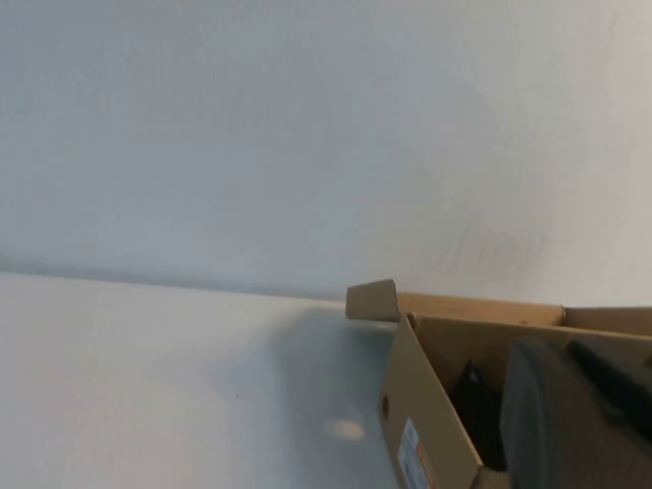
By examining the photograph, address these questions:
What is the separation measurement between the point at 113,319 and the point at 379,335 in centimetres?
33.1

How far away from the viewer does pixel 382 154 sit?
0.770 meters

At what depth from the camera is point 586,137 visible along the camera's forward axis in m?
0.808

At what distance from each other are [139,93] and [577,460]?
0.687m

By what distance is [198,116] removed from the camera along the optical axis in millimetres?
707

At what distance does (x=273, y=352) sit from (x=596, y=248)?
1.646ft

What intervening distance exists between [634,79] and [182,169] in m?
0.570

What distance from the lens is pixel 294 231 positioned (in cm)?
80.3

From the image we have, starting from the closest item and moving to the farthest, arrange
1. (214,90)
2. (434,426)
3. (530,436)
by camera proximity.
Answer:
1. (530,436)
2. (434,426)
3. (214,90)

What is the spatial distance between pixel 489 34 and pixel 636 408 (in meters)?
0.708

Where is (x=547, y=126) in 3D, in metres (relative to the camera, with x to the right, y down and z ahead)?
(0.286, -0.168, 0.791)

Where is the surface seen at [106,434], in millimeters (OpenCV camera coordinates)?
(-198, 161, 571)

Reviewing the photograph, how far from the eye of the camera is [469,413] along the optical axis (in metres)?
0.586

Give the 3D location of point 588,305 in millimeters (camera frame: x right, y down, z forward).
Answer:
(407, 71, 954)

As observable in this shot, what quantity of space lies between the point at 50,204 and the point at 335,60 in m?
0.371

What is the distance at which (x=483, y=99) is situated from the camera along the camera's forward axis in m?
0.757

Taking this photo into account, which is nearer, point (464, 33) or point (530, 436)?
point (530, 436)

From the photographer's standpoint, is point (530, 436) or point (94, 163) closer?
point (530, 436)

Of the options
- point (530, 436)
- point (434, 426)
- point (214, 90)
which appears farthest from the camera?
point (214, 90)

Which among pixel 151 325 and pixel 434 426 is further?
pixel 151 325

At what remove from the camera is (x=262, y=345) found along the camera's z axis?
0.740 metres

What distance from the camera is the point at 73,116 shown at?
684mm

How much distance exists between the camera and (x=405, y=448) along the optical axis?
0.550 meters
